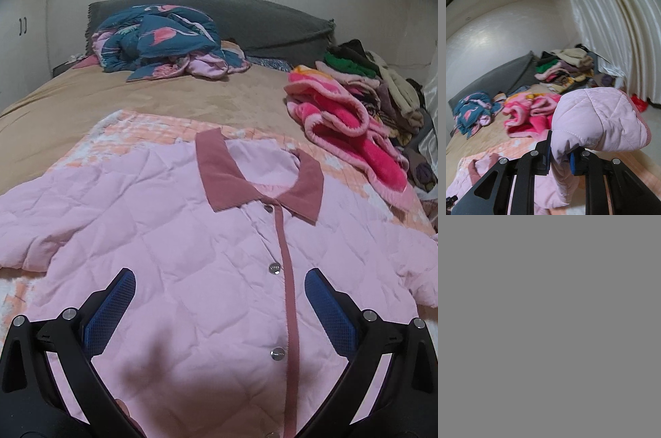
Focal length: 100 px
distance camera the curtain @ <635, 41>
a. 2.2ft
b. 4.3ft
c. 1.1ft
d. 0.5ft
a. 2.2ft
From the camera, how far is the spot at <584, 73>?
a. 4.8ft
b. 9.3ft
a. 4.8ft
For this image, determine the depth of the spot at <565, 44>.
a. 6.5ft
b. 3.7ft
a. 6.5ft
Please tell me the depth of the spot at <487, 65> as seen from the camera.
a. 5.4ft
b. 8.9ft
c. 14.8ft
a. 5.4ft
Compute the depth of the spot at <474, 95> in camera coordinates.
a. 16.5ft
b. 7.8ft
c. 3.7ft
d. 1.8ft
c. 3.7ft
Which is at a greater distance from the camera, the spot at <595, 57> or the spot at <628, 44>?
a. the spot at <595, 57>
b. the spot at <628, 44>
a. the spot at <595, 57>
